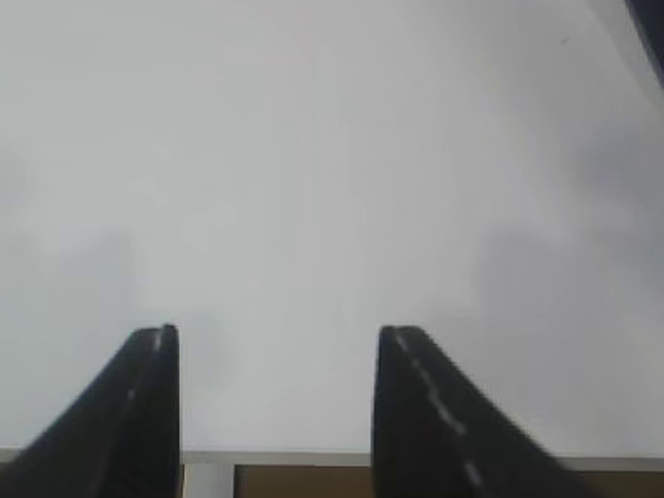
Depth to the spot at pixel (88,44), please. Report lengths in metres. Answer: approximately 0.402 m
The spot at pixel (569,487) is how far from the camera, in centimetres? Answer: approximately 8.3 cm
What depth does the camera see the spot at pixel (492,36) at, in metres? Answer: approximately 0.432 m
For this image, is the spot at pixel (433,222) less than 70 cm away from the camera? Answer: yes
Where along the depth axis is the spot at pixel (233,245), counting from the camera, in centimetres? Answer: approximately 34.8 cm
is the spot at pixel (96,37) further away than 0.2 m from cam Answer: yes
